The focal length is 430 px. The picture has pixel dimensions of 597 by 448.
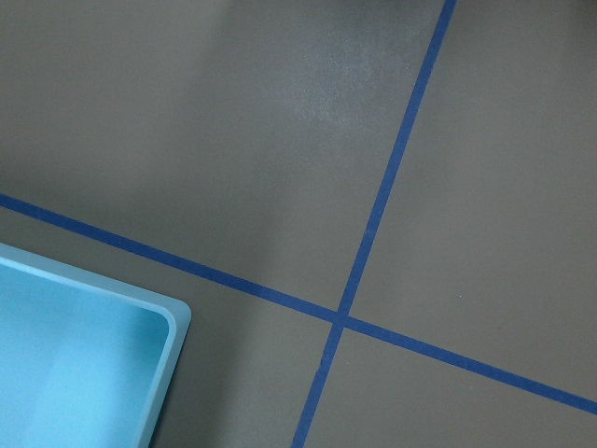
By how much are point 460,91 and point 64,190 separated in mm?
357

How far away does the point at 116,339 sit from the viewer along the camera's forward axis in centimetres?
35.7

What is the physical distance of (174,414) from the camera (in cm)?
35.5

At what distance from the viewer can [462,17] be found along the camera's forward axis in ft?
1.288

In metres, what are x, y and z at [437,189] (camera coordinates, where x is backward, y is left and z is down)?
(-0.379, -0.122, -0.030)

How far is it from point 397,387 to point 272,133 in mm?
243

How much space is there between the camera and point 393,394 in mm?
365

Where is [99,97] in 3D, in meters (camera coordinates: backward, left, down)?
(-0.372, 0.173, -0.108)

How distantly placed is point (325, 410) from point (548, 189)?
275 mm

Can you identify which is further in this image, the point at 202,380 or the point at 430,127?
the point at 430,127

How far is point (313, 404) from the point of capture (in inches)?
14.24

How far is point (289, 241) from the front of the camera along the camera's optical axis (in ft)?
1.216

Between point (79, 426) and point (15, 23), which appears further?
point (15, 23)

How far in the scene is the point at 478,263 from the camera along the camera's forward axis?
1.234 ft

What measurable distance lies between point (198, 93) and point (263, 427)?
0.950ft

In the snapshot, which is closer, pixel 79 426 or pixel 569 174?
pixel 79 426

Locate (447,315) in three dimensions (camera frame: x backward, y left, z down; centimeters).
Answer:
(-37.2, -12.8, 8.1)

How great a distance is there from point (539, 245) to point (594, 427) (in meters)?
0.164

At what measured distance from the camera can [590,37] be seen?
0.396 metres

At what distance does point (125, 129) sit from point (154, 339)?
7.11 inches

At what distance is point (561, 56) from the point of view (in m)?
0.394
